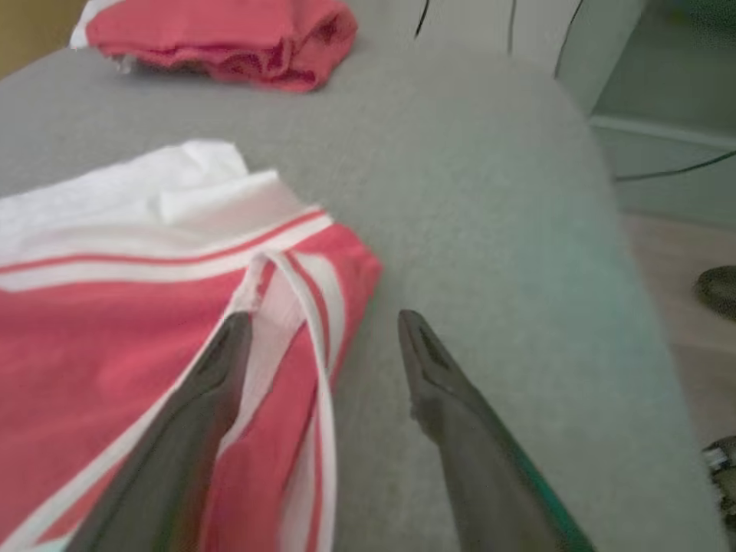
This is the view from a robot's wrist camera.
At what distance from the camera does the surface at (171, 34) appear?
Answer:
Relative to the camera, the surface at (171, 34) sits at a depth of 22.7 cm.
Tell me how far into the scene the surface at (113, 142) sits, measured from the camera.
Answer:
Relative to the camera, the surface at (113, 142) sits at a depth of 20.3 cm.
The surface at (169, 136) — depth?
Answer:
The estimated depth of the surface at (169, 136) from the camera is 21.4 cm.
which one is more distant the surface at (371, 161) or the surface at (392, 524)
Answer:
Between the surface at (371, 161) and the surface at (392, 524), the object deeper in the scene is the surface at (371, 161).
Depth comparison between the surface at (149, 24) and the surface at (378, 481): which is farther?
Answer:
Between the surface at (149, 24) and the surface at (378, 481), the object deeper in the scene is the surface at (149, 24).
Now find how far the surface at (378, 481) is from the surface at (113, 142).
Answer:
Taking depth into account, the surface at (113, 142) and the surface at (378, 481) are 22.7 cm apart.
